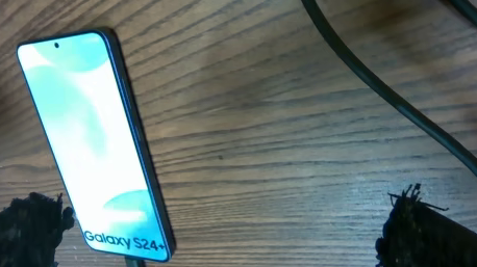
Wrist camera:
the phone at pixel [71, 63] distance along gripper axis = 0.117 metres
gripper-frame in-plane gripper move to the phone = 0.094 metres to the left / 0.002 metres up
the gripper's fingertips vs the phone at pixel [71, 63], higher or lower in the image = lower
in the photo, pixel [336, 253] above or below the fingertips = below
